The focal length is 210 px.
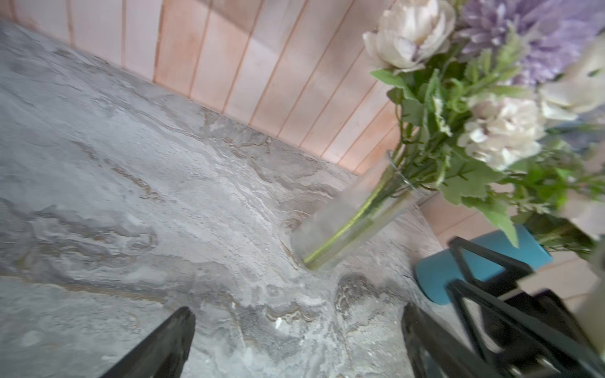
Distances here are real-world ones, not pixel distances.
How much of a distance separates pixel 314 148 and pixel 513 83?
49.0 centimetres

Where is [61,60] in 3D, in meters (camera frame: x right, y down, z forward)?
(-0.351, -0.189, 0.317)

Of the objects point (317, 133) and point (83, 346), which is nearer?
point (83, 346)

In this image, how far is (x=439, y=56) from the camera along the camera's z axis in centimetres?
14.5

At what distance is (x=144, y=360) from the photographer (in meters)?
0.07

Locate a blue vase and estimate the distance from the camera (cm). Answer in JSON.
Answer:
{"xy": [435, 278], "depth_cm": 46.2}

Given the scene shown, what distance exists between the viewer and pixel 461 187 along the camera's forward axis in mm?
178

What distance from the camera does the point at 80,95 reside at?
30.0 centimetres

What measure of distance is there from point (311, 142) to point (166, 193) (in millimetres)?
396

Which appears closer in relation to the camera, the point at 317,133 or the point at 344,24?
the point at 344,24

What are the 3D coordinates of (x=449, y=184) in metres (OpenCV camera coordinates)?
(0.134, -0.009, 0.185)

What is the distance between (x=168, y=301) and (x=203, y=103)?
0.39 m

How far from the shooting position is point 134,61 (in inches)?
15.52

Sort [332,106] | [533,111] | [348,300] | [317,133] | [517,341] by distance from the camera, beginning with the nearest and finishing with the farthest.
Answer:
[533,111]
[517,341]
[348,300]
[332,106]
[317,133]

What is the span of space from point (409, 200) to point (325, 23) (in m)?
0.36

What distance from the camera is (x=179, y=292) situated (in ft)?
0.76

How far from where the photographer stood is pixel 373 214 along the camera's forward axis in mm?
268

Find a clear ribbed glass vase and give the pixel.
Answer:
(354, 222)

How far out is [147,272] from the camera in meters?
0.23
